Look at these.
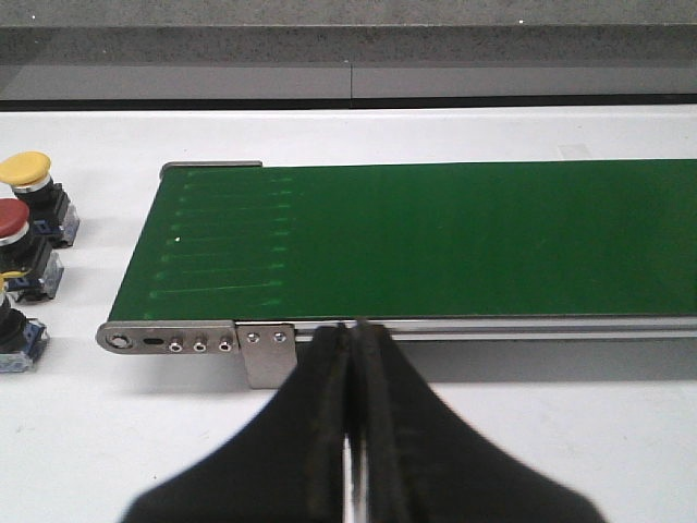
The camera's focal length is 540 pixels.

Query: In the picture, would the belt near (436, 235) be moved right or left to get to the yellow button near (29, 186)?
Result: left
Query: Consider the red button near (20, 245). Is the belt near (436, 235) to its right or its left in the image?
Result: right
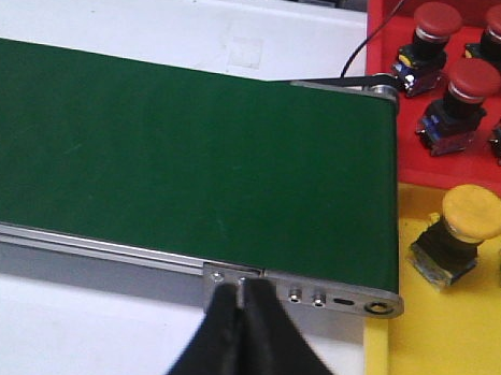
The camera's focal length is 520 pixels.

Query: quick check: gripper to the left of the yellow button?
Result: yes
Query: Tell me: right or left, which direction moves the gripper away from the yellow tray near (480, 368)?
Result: left
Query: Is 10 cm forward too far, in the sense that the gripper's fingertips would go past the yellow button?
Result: no
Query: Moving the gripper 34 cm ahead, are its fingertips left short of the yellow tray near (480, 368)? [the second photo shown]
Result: no
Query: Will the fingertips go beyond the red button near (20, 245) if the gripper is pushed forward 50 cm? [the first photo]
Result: yes
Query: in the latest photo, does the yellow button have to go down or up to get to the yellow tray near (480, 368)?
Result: down
